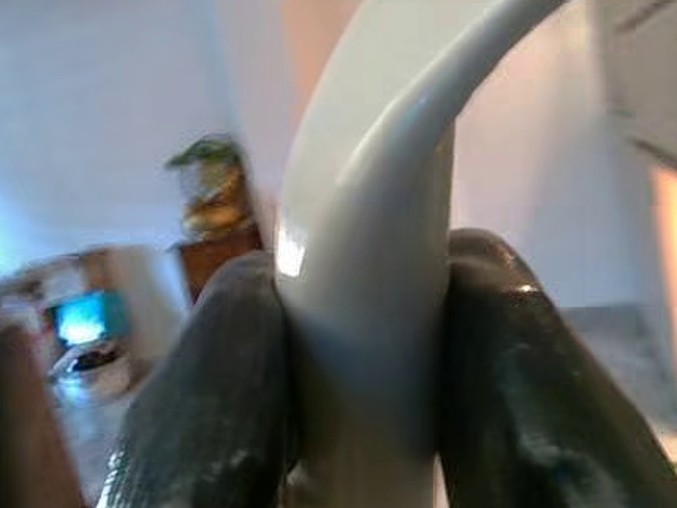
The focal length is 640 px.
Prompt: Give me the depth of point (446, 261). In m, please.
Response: 0.07

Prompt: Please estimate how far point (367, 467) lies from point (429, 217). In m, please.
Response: 0.04

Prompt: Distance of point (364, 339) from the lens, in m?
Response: 0.07

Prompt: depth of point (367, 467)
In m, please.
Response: 0.08

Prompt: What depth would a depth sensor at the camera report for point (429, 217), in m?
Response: 0.07

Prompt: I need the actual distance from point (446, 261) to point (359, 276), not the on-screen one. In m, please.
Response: 0.01

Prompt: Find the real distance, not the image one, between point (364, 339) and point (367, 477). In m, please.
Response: 0.02

